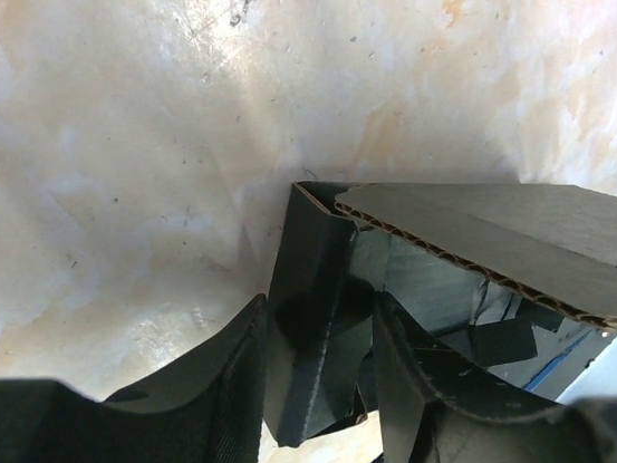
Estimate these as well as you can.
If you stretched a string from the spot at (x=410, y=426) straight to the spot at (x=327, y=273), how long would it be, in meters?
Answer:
0.057 meters
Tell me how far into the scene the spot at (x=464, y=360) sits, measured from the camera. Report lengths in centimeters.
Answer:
It's about 9.4 centimeters away.
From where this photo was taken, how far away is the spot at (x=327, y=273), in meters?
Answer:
It's about 0.131 meters away.
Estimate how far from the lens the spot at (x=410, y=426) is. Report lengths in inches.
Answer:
Approximately 3.1 inches.
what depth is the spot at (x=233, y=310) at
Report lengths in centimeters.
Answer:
It's 15.3 centimeters away.
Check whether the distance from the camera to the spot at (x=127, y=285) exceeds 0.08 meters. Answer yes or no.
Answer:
yes
